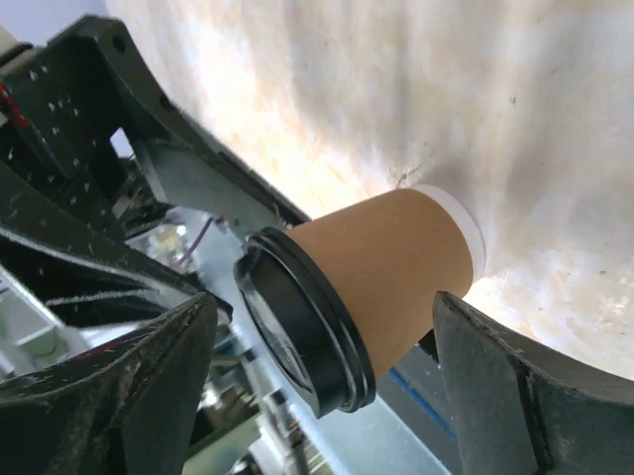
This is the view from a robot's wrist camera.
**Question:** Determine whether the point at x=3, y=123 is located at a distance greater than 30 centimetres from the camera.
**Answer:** No.

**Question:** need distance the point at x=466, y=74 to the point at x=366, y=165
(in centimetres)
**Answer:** My estimate is 9.6 centimetres.

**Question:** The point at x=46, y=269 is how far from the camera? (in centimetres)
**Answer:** I'd say 18.5 centimetres.

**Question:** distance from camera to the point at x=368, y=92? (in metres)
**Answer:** That's 0.223 metres.

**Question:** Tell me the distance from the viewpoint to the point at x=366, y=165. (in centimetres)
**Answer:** Maybe 25.5 centimetres.

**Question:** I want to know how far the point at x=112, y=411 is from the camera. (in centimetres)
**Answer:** It's about 8.2 centimetres away.

